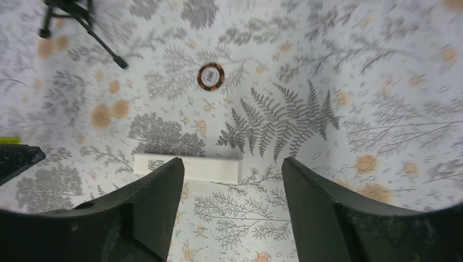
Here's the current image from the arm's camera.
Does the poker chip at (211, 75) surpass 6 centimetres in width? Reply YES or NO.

NO.

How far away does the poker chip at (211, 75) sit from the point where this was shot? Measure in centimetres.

Roughly 32.8 centimetres from the viewpoint.

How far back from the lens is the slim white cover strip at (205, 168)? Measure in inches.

Roughly 12.0 inches.

